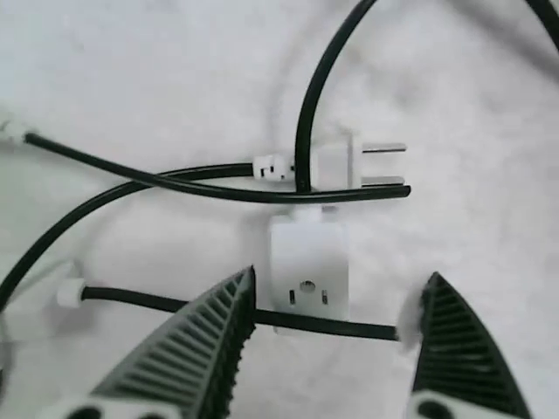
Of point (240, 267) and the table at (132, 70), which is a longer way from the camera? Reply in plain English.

Comparing the table at (132, 70) and point (240, 267), the more distant object is point (240, 267).

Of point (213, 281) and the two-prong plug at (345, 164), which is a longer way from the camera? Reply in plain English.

Comparing the two-prong plug at (345, 164) and point (213, 281), the more distant object is point (213, 281).

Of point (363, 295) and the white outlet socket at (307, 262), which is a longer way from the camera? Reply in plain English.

Comparing the white outlet socket at (307, 262) and point (363, 295), the more distant object is point (363, 295).

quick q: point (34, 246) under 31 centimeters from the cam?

yes

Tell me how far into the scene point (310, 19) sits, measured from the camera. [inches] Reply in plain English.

Point (310, 19) sits 5.0 inches from the camera.

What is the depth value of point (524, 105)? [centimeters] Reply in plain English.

The distance between the lens and point (524, 105) is 14.0 centimeters.

